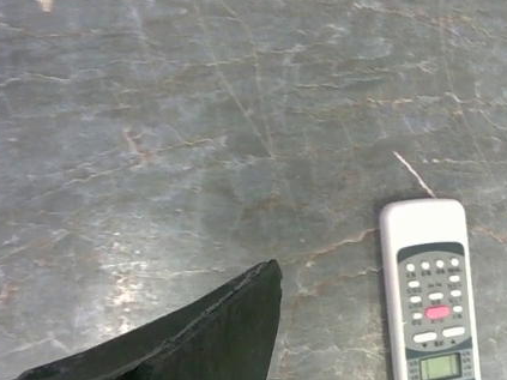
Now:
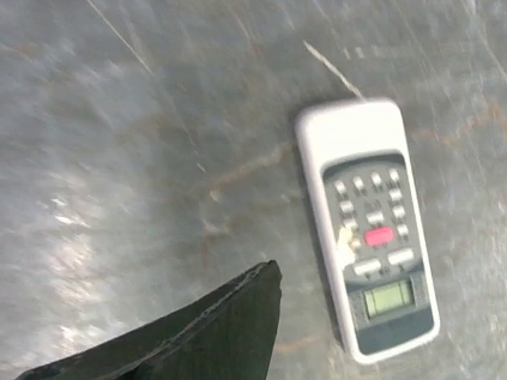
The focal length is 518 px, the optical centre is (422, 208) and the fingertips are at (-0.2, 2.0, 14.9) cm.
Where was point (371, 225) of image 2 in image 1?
[432, 302]
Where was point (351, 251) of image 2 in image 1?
[413, 321]
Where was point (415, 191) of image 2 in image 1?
[470, 277]
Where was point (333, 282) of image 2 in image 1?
[395, 346]
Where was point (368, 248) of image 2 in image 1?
[427, 321]
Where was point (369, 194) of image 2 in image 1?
[433, 276]
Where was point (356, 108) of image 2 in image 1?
[429, 204]
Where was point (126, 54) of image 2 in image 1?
[261, 149]
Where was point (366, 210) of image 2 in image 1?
[429, 288]
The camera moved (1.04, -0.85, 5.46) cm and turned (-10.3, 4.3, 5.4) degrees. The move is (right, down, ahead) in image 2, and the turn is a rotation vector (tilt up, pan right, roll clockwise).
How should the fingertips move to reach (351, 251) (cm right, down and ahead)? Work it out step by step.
Same point in image 1: (413, 321)
Lens distortion: small
Corrected for the turn = (413, 321) rotated by (10.3, -4.3, -5.4) degrees = (381, 229)
Parallax in x = 381 - 351 = 30 px
Pixels from centre = 381 - 422 = -41 px
Depth = (focal length · move right - pixels from centre · move ahead) / parallax = (518 · 1.04 - (-41) · 5.46) / 30 = (538.72 - (-223.86)) / 30 = 762.58 / 30 = 25.4 cm
Right of the camera = (x - centre x) · depth / focal length = (351 - 422) · 25.4 / 518 = -3.5 cm
Down from the camera = (y - centre y) · depth / focal length = (251 - 208) · 25.4 / 518 = 2.1 cm
From the fingertips = (right, down, depth) - fingertips = (-3.5, 2.1, 25.4) - (-0.2, 2.0, 14.9) = (-3.3, 0.1, 10.5) cm
Between the fingers? no
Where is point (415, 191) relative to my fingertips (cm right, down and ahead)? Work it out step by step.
Same point in image 1: (470, 277)
Lens distortion: small
Corrected for the turn = (470, 277) rotated by (10.3, -4.3, -5.4) degrees = (433, 181)
Parallax in x = 433 - 415 = 18 px
Pixels from centre = 433 - 422 = 11 px
Depth = (focal length · move right - pixels from centre · move ahead) / parallax = (518 · 1.04 - 11 · 5.46) / 18 = (538.72 - 60.06) / 18 = 478.66 / 18 = 26.6 cm
Right of the camera = (x - centre x) · depth / focal length = (415 - 422) · 26.6 / 518 = -0.4 cm
Down from the camera = (y - centre y) · depth / focal length = (191 - 208) · 26.6 / 518 = -0.9 cm
From the fingertips = (right, down, depth) - fingertips = (-0.4, -0.9, 26.6) - (-0.2, 2.0, 14.9) = (-0.2, -2.9, 11.7) cm
Between the fingers? no
